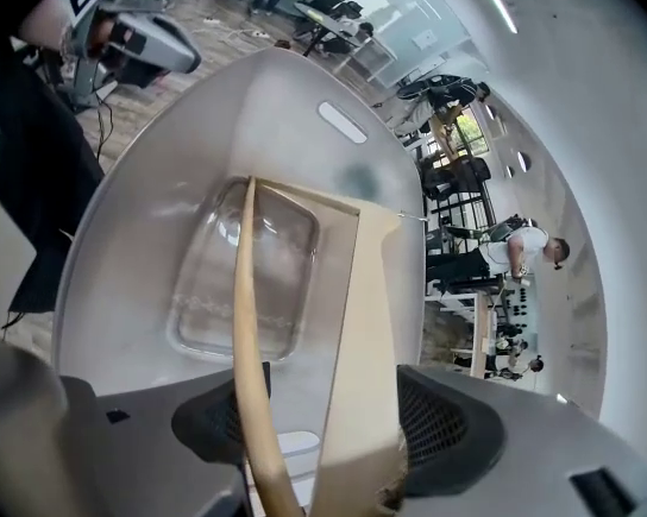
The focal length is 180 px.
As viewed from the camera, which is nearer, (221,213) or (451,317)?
(221,213)

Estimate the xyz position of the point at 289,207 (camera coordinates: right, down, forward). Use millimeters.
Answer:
(-69, -105, 361)

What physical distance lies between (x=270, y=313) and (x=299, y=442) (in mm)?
308

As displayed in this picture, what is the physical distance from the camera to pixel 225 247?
0.279 m

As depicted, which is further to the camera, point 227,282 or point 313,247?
point 313,247

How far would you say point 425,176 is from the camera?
2.075m

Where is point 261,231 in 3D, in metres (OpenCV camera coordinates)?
(-0.114, -0.051, 0.321)

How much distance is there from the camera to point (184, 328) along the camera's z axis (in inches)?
8.68

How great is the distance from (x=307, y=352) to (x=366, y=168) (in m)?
0.344

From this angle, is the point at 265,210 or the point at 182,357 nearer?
the point at 182,357

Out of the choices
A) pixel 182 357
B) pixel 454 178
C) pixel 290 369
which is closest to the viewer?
pixel 182 357

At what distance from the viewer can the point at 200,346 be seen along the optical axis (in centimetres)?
23.4

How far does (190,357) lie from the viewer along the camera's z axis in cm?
22.5

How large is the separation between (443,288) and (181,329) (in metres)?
2.487

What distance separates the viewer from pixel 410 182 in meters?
0.241

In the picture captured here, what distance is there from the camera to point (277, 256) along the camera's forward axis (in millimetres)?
331

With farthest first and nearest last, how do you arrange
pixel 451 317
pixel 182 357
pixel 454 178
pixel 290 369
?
pixel 451 317, pixel 454 178, pixel 290 369, pixel 182 357

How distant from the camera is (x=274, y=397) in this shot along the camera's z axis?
0.281 metres

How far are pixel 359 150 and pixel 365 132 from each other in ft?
0.086

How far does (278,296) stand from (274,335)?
7.1 centimetres

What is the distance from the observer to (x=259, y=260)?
1.018 feet

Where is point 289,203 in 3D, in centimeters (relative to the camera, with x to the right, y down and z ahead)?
(-6.9, -11.2, 36.1)

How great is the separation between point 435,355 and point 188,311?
10.482 ft
